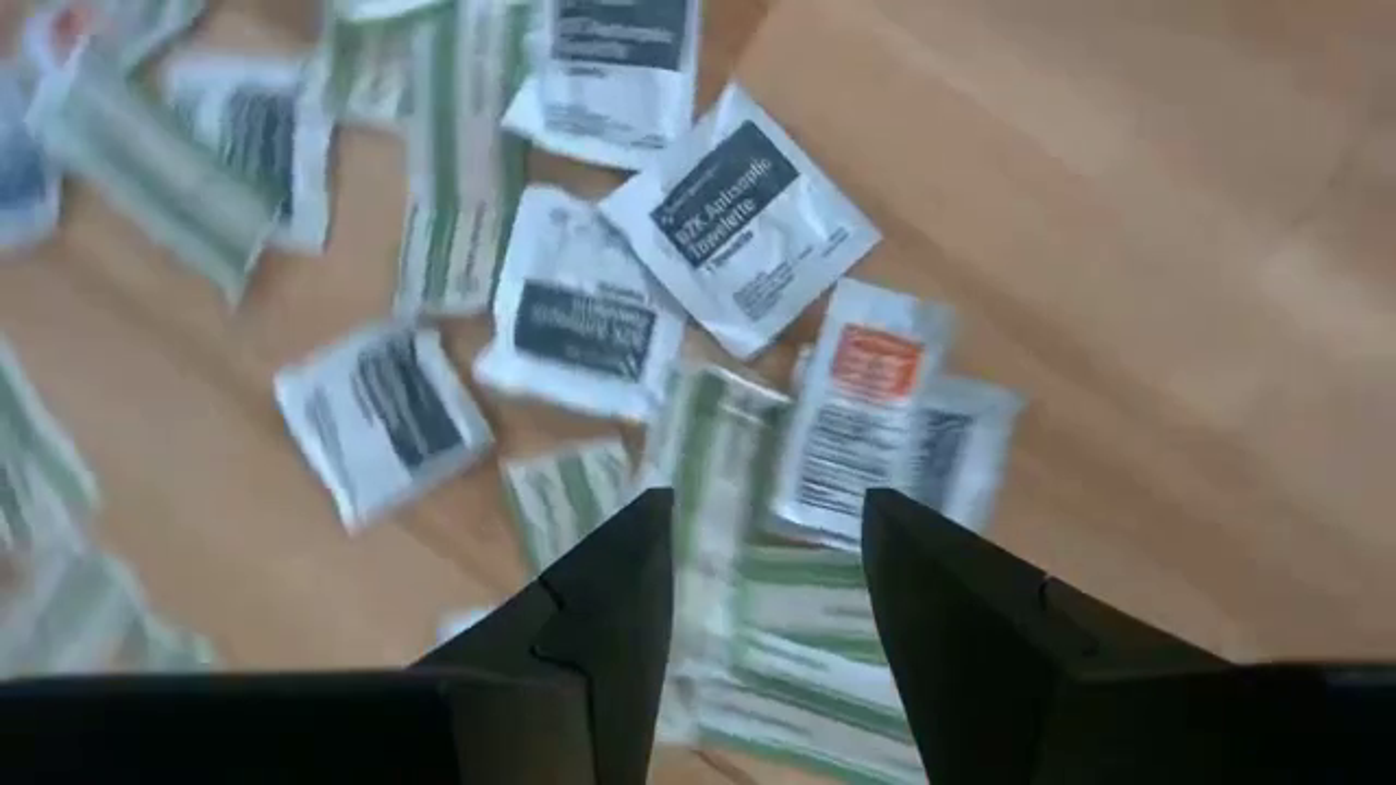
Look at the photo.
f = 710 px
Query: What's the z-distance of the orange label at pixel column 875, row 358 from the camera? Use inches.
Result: Roughly 7.0 in.
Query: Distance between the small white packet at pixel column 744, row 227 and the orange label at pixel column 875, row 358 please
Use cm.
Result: Around 4.8 cm.
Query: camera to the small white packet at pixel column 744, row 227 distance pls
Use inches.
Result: I'd say 7.2 in.
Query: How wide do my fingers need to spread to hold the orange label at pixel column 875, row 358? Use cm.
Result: The orange label at pixel column 875, row 358: about 2.1 cm.
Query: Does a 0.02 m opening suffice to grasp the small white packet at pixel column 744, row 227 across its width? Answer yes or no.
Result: no
